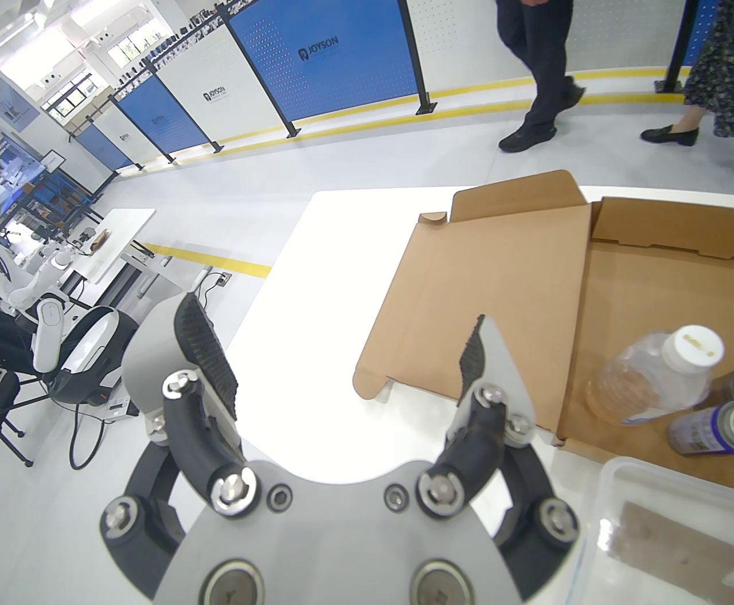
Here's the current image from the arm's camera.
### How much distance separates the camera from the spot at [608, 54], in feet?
4.5

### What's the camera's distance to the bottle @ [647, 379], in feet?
0.7

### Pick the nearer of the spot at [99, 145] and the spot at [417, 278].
spot at [417, 278]

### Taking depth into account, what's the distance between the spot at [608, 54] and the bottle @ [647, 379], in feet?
7.5

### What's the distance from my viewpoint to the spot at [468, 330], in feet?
1.3

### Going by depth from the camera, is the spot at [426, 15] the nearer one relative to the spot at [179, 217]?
Yes

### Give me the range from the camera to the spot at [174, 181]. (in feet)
12.0

